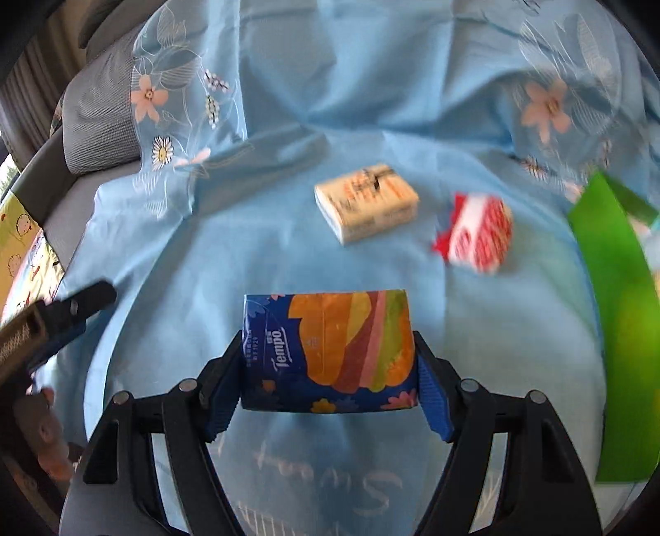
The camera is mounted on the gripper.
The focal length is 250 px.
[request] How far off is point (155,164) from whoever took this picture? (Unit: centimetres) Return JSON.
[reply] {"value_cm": 33.9}
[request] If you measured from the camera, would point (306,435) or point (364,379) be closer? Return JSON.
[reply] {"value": "point (364,379)"}
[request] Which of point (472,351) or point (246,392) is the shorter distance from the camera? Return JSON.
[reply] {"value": "point (246,392)"}
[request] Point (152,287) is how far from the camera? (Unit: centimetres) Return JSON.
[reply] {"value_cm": 19.8}
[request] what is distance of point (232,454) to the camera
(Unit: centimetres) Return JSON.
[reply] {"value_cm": 12.3}
